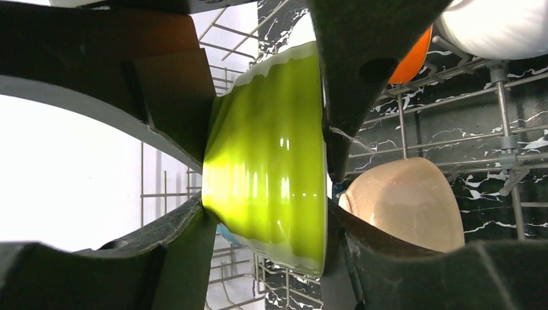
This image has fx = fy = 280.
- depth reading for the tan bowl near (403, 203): 19 centimetres
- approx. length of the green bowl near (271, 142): 8 centimetres
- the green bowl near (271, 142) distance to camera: 9 centimetres
